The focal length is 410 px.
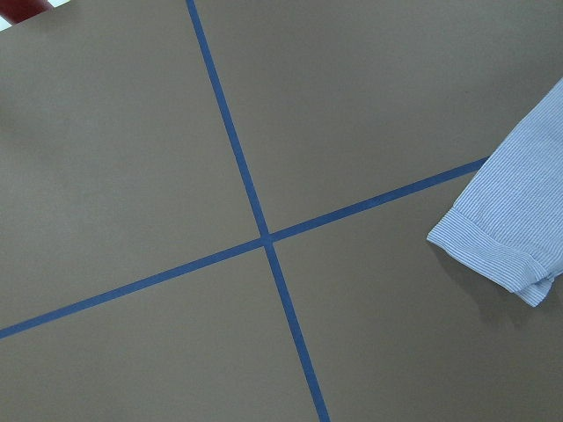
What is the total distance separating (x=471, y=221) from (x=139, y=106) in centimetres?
39.5

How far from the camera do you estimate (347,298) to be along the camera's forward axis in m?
0.415

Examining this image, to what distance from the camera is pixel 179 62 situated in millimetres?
497

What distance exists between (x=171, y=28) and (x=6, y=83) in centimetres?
23.0

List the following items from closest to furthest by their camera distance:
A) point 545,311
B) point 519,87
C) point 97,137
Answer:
point 545,311 < point 519,87 < point 97,137

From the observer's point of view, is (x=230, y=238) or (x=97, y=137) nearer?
(x=230, y=238)

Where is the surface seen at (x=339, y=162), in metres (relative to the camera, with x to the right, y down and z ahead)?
(0.063, -0.056, 0.445)

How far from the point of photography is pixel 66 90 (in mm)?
513

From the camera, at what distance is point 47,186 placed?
49.0 centimetres

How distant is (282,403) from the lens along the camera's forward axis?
40.5 centimetres

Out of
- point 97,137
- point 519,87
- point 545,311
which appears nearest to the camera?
point 545,311

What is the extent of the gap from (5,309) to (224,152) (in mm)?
309

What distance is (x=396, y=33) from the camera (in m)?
0.465

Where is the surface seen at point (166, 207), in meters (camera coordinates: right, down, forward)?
(-0.130, -0.006, 0.463)

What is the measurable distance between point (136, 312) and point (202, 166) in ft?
0.577

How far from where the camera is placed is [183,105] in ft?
1.591

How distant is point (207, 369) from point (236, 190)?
7.55 inches

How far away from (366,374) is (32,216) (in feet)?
1.367

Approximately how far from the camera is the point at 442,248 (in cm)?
40.7

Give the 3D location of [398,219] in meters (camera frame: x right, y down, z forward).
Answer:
(0.121, 0.006, 0.424)

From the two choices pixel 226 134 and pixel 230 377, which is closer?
pixel 230 377

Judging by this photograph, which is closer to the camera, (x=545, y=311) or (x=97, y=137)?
(x=545, y=311)

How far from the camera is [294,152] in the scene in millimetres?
454
